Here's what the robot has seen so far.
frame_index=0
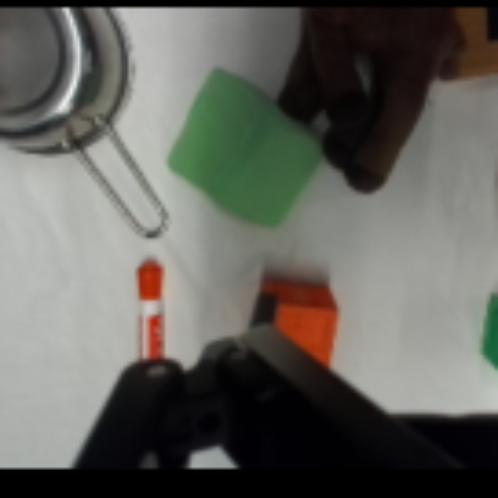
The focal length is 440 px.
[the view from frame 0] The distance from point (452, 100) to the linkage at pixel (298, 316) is 0.20 meters.
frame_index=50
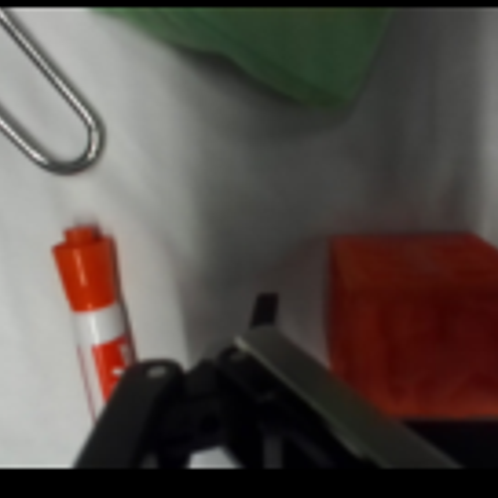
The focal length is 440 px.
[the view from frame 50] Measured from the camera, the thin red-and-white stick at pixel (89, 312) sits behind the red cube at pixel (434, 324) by 0.05 meters.
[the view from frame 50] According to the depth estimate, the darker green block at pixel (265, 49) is 0.12 meters from the camera.
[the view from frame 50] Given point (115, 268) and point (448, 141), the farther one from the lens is point (115, 268).
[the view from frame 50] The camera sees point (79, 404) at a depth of 0.19 meters.
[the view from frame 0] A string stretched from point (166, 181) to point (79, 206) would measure 0.07 meters.
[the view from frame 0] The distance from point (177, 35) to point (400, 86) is 0.16 meters.
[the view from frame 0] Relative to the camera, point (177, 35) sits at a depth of 0.32 meters.
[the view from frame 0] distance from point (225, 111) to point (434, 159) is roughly 0.17 meters
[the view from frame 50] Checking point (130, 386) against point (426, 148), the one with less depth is point (130, 386).
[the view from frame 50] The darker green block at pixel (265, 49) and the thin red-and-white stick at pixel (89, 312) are 0.11 meters apart.
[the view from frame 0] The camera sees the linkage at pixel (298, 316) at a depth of 0.32 meters.
